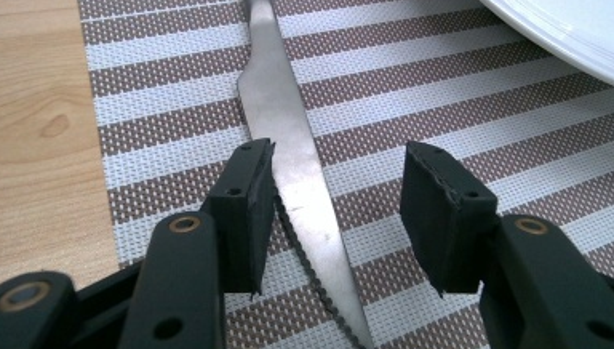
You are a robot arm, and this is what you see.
distance camera the striped placemat seen at (x=424, y=95)
A. 14 cm
B. 9 cm
C. 21 cm
D. 33 cm
A

which is nearer, the point at (x=315, y=306) or the point at (x=266, y=85)
A. the point at (x=315, y=306)
B. the point at (x=266, y=85)
A

What's the distance from my viewpoint to the steel knife seen at (x=291, y=159)?
A. 3 cm
B. 6 cm
C. 12 cm
D. 22 cm
C

